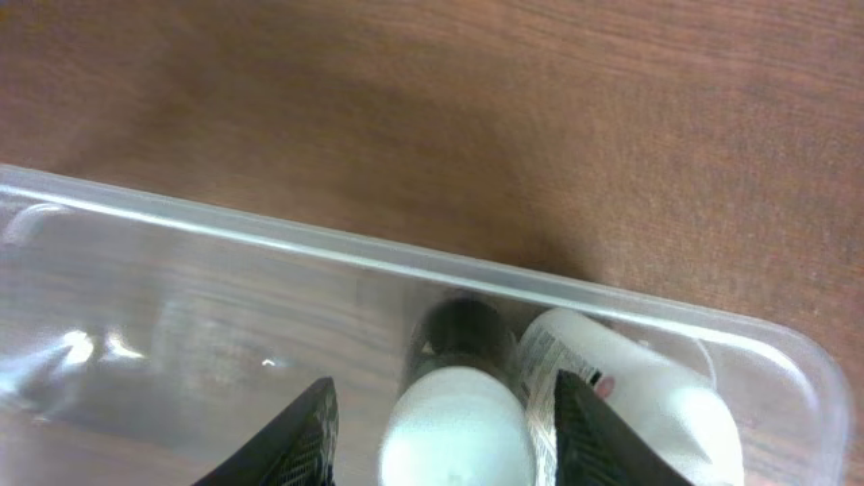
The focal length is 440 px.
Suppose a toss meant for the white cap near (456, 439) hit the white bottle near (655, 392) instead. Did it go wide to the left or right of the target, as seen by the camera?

Right.

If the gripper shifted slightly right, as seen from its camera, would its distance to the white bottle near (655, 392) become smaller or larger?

Smaller.

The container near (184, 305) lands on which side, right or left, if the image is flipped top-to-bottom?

Left.

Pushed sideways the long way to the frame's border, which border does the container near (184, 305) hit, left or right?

Right.

